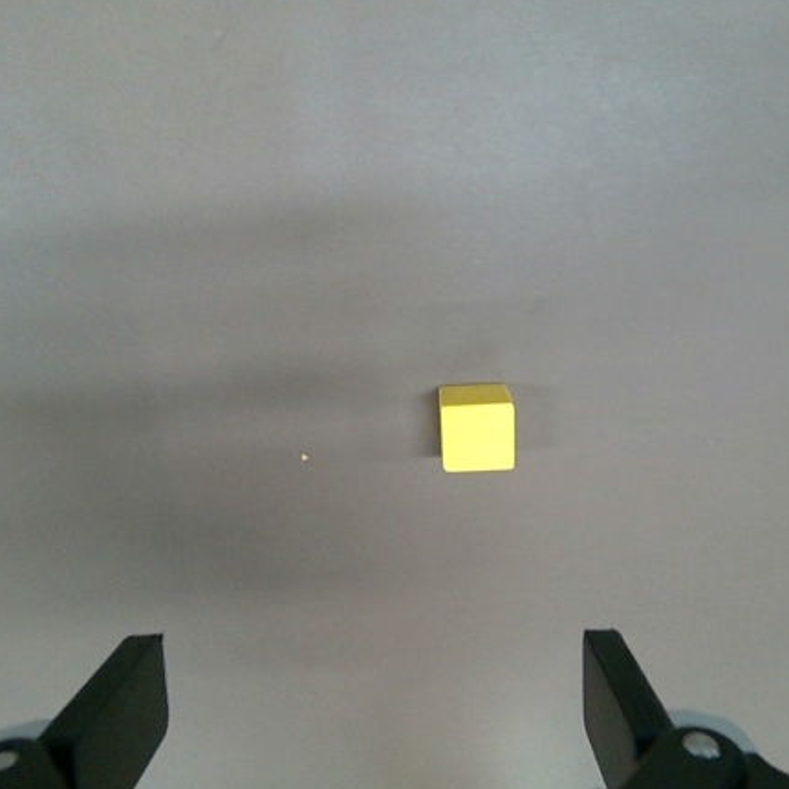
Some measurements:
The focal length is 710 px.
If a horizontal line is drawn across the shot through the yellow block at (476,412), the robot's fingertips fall below it.
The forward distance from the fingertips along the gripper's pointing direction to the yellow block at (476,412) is 32 centimetres.
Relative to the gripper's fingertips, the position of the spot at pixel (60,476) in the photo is higher.
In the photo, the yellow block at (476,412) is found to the right of the gripper.
